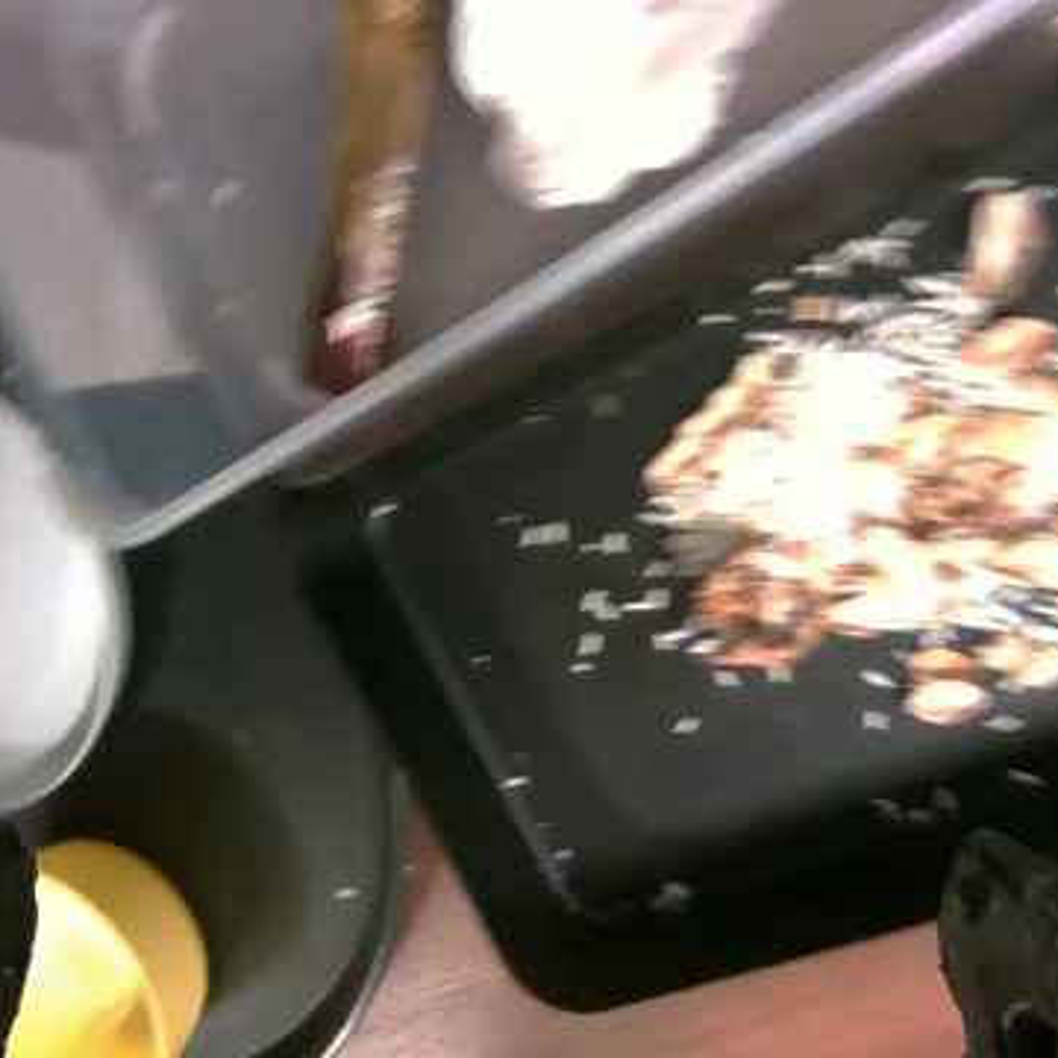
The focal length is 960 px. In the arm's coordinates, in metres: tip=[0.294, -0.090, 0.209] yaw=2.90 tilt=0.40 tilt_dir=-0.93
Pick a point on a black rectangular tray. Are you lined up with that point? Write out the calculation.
Black rectangular tray: pixel (677, 856)
Spot straight below the gripper: (703, 522)
Error right in the image ≈ -0.004 m
Error up in the image ≈ -0.116 m
Image right, in the arm's axes = (cos(yaw), sin(yaw)) = (cos(2.90), sin(2.90)) = (-0.971, 0.239)
Image up, in the arm's axes = (-sin(yaw), cos(yaw)) = (-0.239, -0.971)
Move = error right × image right + error up × image up = -0.004 × (-0.971, 0.239) + (-0.116) × (-0.239, -0.971) = (0.032, 0.112) m
Target = tip + move = (0.294, -0.090) + (0.032, 0.112) = (0.326, 0.022) m
Distance to move = √(0.032² + 0.112²) = 0.116 m
Lined up (within 0.02 m)? 0.116 ≥ 0.02, so no
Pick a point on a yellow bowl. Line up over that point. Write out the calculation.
Yellow bowl: pixel (148, 980)
Spot straight below the gripper: (703, 522)
Error right in the image ≈ -0.189 m
Error up in the image ≈ -0.176 m
Image right, in the arm's axes = (cos(yaw), sin(yaw)) = (cos(2.90), sin(2.90)) = (-0.971, 0.239)
Image up, in the arm's axes = (-sin(yaw), cos(yaw)) = (-0.239, -0.971)
Move = error right × image right + error up × image up = -0.189 × (-0.971, 0.239) + (-0.176) × (-0.239, -0.971) = (0.226, 0.126) m
Target = tip + move = (0.294, -0.090) + (0.226, 0.126) = (0.520, 0.036) m
Distance to move = √(0.226² + 0.126²) = 0.259 m
Lined up to begin with (within 0.02 m)? 0.259 ≥ 0.02, so no
